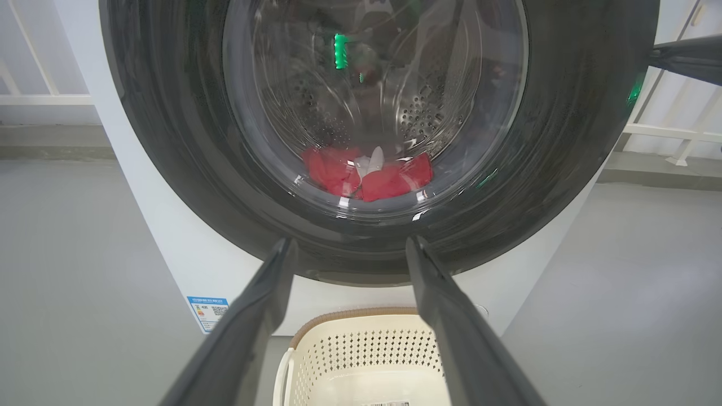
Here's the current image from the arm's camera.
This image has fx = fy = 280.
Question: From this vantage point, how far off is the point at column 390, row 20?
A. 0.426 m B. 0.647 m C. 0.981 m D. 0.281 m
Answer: D

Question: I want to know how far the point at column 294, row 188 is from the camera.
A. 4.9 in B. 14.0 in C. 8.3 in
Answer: B

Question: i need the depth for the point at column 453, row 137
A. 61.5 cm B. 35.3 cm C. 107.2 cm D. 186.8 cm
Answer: B

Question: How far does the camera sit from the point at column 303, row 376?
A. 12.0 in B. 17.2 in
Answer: B

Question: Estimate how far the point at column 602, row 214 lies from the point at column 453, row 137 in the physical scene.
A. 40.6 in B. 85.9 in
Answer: A

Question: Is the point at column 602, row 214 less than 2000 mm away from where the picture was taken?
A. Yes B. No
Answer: A

